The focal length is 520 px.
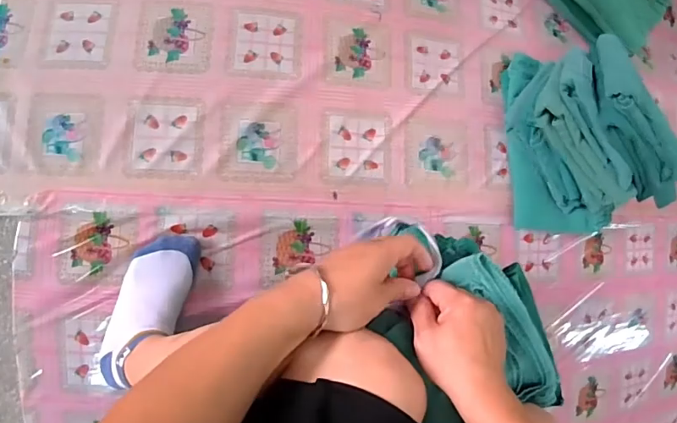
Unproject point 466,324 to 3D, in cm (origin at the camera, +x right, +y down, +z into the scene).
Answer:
(10.3, 9.3, 40.7)

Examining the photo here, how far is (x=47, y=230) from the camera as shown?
65.0 centimetres

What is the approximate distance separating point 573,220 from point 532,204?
10.1 centimetres

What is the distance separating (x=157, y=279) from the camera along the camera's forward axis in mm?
650

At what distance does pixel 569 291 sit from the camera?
913 millimetres

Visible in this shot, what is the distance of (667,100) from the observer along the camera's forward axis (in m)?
1.06

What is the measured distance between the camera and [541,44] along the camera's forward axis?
0.95 meters

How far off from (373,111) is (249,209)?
25.1 centimetres

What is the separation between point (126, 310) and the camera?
627 millimetres

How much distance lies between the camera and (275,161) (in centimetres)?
75.4

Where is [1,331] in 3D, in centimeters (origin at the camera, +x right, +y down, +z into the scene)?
(-65.9, 23.0, 83.4)

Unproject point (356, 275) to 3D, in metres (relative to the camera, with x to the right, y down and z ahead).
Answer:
(0.014, 0.051, 0.412)

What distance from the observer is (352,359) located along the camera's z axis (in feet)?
1.28

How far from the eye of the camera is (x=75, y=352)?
650mm
